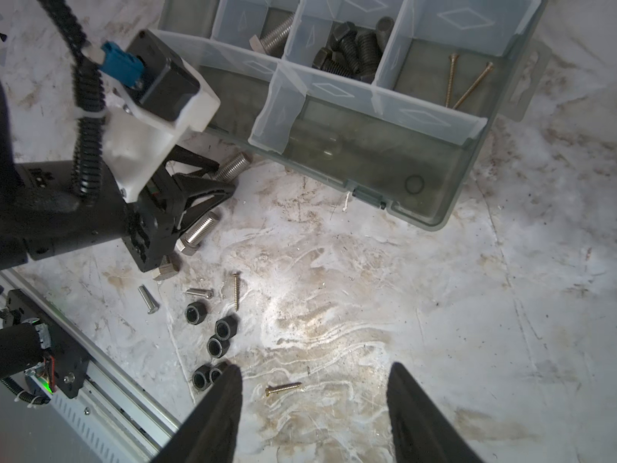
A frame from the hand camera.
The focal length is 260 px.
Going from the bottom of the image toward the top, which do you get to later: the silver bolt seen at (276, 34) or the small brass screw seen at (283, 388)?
the silver bolt
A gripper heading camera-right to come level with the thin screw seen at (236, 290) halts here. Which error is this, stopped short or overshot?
overshot
